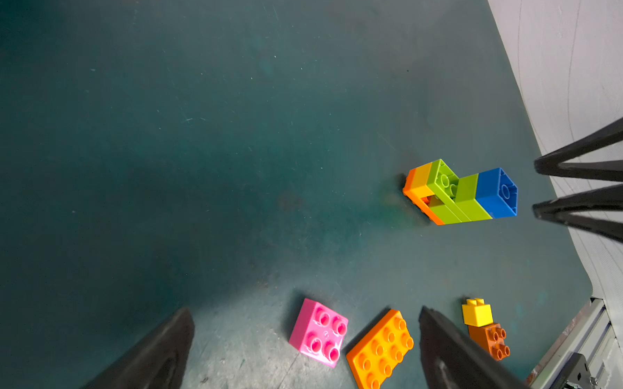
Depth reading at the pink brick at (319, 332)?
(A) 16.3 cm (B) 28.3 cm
A
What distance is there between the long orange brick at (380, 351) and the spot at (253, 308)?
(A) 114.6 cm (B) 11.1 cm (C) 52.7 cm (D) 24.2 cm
B
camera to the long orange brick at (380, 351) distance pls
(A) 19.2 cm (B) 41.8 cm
A
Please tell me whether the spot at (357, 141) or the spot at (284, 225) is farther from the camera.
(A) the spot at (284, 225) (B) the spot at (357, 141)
B
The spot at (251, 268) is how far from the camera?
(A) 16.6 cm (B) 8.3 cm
A
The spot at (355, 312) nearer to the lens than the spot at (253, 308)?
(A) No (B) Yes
A
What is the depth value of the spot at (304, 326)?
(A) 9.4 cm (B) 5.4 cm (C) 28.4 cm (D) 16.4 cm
D
